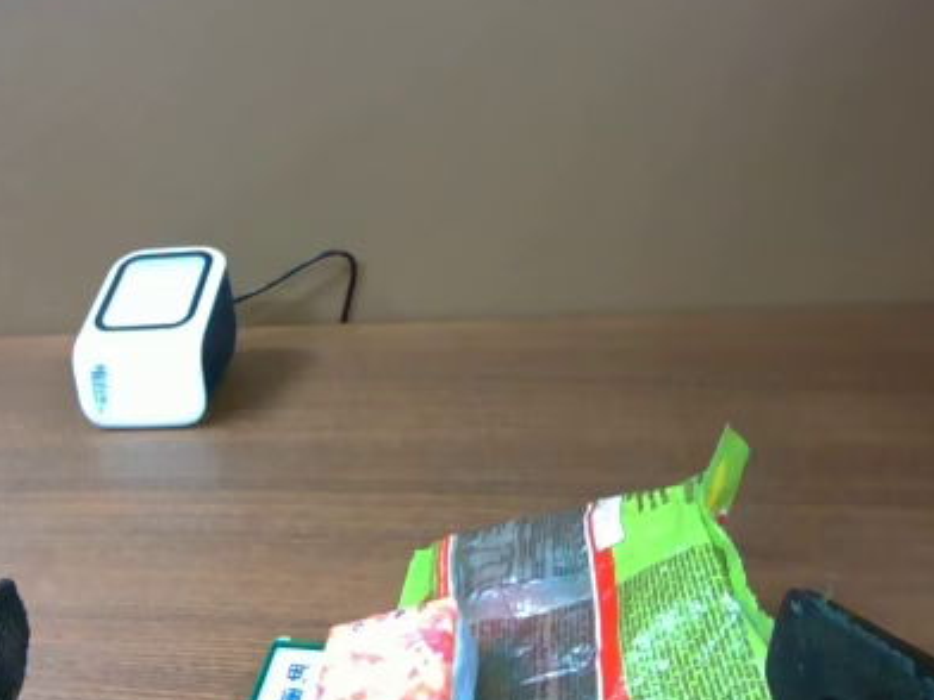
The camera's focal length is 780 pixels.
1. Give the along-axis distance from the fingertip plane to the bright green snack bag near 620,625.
123 mm
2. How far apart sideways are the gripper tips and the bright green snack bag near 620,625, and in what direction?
74 mm to the right
